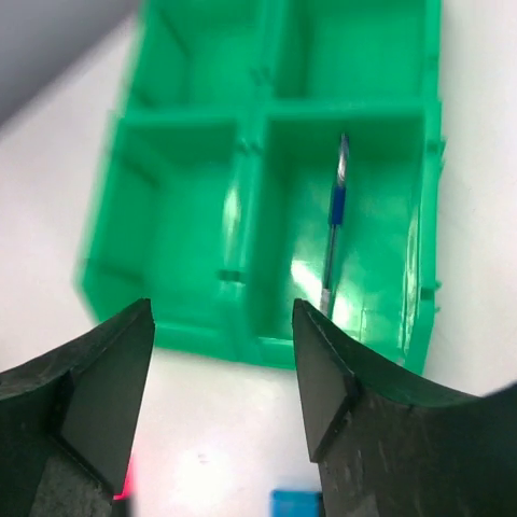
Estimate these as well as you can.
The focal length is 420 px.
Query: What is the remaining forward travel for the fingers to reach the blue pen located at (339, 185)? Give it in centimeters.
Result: About 15.3 centimeters, forward only.
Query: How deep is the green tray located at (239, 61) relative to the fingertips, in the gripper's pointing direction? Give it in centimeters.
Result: Around 33.0 centimeters to go.
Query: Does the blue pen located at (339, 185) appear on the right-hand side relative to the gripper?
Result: Yes
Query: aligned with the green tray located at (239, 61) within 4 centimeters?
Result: No
